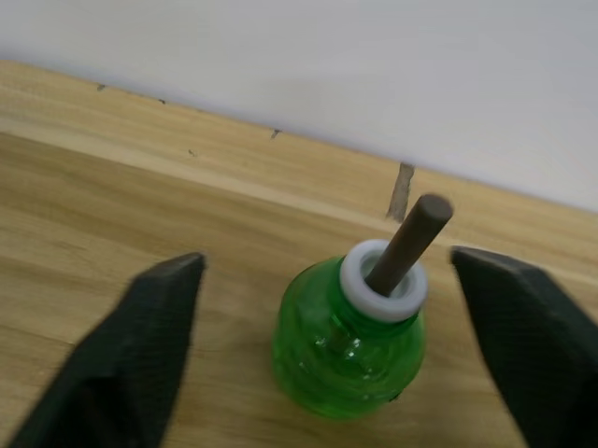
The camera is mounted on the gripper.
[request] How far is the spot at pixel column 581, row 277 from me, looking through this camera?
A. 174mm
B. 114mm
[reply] A.
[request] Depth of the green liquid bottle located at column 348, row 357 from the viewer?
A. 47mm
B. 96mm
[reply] B.
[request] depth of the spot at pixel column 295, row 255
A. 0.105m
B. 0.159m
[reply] B.
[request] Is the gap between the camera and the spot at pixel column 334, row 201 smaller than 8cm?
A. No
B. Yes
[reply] A.
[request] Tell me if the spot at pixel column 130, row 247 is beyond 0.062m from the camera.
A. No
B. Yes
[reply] B.
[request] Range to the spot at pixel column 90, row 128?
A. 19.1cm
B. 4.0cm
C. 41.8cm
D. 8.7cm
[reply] A.
